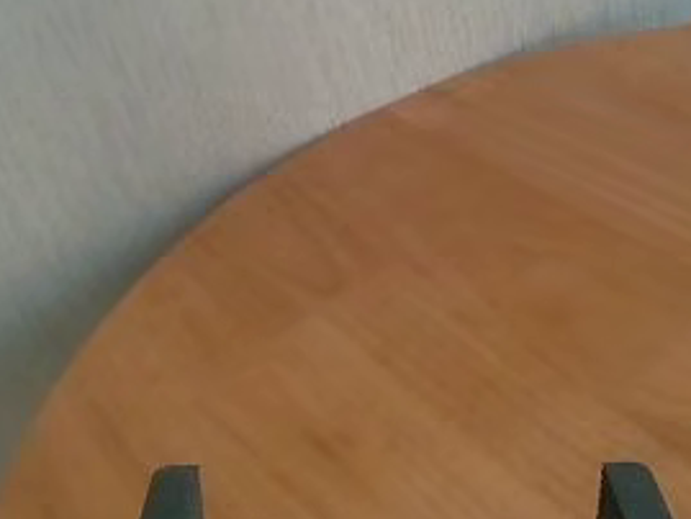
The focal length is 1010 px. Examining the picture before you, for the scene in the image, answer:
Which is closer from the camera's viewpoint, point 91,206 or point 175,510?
point 175,510

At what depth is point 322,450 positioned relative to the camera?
0.409 m

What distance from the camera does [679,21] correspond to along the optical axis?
63.0 cm

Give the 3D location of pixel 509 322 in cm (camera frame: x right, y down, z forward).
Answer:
(7.0, 2.7, 43.5)

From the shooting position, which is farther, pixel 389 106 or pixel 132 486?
pixel 389 106

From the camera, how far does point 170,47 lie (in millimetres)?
517

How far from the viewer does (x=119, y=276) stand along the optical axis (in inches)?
22.96

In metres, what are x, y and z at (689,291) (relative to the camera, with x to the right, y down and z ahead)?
(0.144, 0.013, 0.423)

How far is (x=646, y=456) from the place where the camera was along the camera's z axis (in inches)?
14.56

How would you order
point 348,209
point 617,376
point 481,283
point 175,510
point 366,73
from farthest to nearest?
point 366,73 > point 348,209 > point 481,283 > point 617,376 > point 175,510

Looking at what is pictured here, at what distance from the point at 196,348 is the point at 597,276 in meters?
0.185

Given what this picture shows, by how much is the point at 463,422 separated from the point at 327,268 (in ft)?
0.396

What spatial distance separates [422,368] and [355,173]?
0.491 feet

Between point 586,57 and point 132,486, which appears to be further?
point 586,57

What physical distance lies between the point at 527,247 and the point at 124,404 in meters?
0.197

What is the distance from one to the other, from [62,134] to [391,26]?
0.188 metres

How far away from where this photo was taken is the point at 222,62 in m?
0.532

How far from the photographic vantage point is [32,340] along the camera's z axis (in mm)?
587

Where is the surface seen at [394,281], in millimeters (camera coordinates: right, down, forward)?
(23, 10, 473)

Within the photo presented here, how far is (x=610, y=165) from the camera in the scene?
0.496m

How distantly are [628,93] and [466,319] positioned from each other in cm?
17.7

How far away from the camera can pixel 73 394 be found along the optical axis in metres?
0.468

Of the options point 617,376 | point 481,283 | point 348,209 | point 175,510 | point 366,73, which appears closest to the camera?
point 175,510
